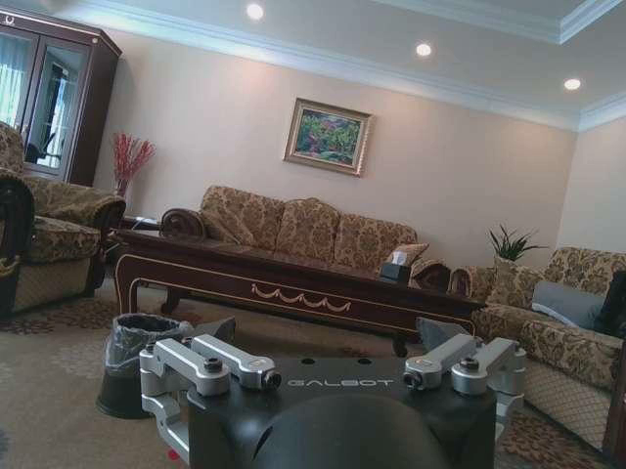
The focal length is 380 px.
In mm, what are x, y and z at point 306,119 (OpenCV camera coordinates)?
(-17, -1174, 3828)

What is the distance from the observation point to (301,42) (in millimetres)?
3759

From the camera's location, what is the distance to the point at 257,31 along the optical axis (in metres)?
3.72

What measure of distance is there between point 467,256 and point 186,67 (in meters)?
3.40

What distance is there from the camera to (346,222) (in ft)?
11.72

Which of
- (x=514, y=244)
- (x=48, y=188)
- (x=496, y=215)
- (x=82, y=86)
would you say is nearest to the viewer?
(x=48, y=188)

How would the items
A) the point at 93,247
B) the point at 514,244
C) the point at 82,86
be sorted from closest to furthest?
1. the point at 93,247
2. the point at 82,86
3. the point at 514,244

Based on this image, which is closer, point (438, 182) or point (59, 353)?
point (59, 353)

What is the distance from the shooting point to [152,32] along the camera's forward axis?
12.318ft

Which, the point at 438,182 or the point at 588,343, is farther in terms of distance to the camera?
the point at 438,182

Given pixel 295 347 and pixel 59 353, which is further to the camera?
pixel 295 347

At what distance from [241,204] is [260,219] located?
0.23 meters

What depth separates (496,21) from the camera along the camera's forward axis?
9.557ft

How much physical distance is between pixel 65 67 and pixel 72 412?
3.35 metres

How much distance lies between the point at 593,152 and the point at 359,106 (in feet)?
7.72

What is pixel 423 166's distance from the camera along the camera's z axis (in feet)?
12.81

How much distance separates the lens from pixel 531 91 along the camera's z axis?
148.64 inches

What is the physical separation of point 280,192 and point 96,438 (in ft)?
9.82

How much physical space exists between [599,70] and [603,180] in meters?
0.99

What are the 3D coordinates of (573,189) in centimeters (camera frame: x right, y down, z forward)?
(273.2, -49.3, 390.7)

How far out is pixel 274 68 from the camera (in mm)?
3827

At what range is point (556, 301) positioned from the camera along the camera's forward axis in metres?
2.21

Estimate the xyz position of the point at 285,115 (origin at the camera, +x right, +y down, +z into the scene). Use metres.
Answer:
(-0.232, -1.214, 3.830)
